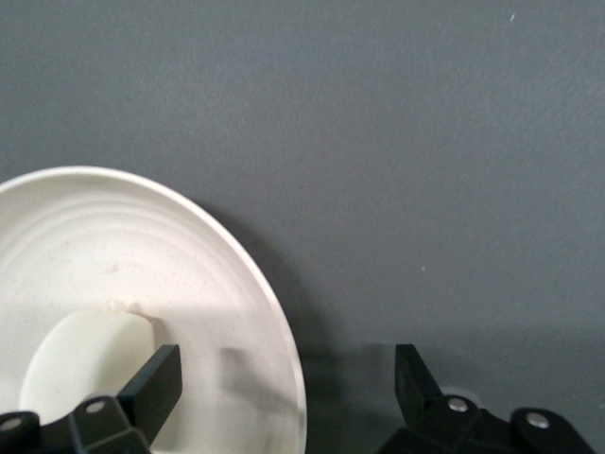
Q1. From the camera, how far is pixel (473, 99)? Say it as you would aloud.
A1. Fifteen centimetres.

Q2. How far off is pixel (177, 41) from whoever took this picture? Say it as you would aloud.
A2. Seventeen centimetres.

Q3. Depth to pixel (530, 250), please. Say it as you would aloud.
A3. Fifteen centimetres.

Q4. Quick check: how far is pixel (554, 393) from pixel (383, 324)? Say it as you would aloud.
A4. Eight centimetres.

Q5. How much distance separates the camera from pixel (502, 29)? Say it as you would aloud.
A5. Fifteen centimetres.

